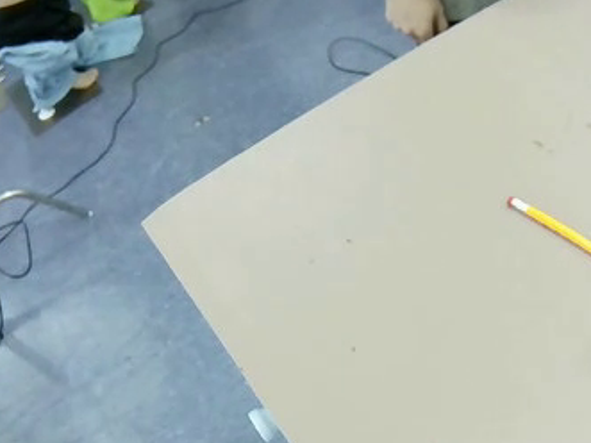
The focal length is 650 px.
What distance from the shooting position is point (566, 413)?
405 mm

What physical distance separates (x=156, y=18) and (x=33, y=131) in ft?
2.123

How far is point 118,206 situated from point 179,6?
974 millimetres

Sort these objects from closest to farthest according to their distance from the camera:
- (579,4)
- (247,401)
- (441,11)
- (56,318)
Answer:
(579,4) < (441,11) < (247,401) < (56,318)

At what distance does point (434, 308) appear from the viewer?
0.471m

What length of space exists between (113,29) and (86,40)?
14.6 centimetres

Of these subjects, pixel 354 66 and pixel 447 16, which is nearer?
pixel 447 16

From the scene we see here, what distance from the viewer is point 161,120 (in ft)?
6.642

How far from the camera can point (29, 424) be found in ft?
4.838

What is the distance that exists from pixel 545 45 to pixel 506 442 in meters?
0.403

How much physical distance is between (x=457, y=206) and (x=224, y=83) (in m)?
1.652

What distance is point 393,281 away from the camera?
49.1cm

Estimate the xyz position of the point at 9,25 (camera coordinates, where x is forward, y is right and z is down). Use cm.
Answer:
(186.1, -88.1, -64.6)

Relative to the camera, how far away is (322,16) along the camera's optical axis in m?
2.185

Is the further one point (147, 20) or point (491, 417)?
point (147, 20)

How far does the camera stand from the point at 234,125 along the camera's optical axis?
1940 mm

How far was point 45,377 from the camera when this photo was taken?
154.8cm

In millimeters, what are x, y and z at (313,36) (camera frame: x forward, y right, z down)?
(2128, 70, -622)

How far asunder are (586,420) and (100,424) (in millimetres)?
1287

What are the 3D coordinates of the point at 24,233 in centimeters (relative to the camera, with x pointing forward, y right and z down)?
(186.9, -82.8, 2.2)

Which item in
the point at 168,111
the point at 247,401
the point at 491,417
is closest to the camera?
the point at 491,417

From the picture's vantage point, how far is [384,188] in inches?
21.47

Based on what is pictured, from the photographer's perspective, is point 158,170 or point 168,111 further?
point 168,111
